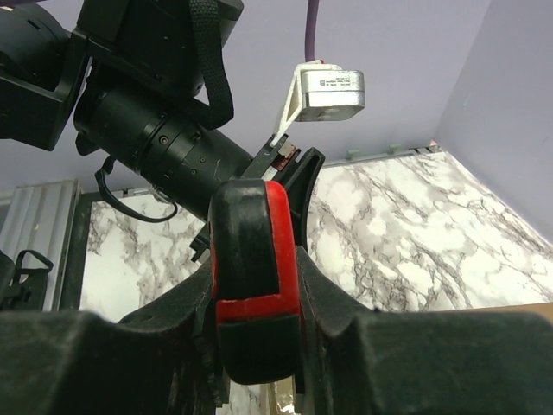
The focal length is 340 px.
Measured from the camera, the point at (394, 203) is 59.9 cm away.
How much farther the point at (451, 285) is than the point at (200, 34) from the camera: 31.6 cm.
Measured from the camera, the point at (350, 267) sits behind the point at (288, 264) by 41.3 cm.
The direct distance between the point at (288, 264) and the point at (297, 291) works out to 0.7 cm.
